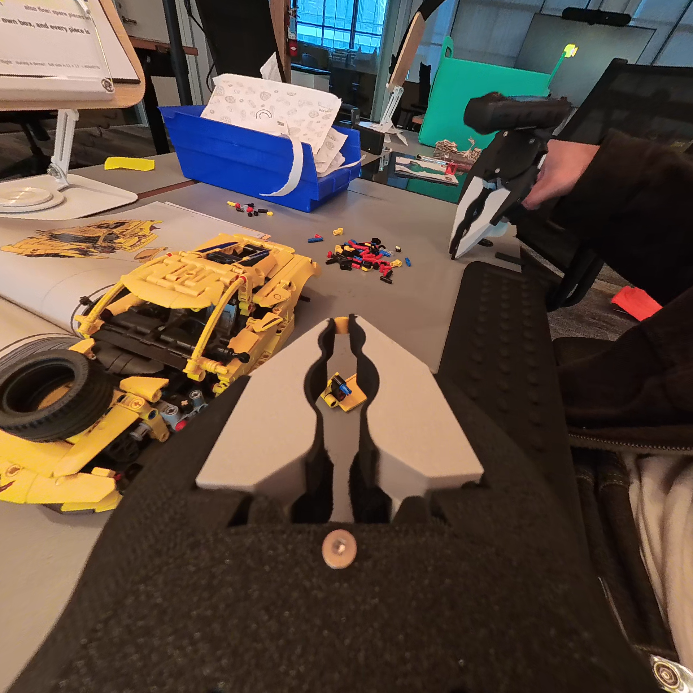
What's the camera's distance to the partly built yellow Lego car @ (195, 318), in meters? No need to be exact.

0.21 meters

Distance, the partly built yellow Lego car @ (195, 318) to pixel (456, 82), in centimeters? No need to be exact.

134 centimeters

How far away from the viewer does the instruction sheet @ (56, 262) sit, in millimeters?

252 millimeters

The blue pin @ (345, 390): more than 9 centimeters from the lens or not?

yes

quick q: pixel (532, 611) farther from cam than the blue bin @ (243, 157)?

no

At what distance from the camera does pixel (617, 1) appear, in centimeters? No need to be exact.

420 centimeters

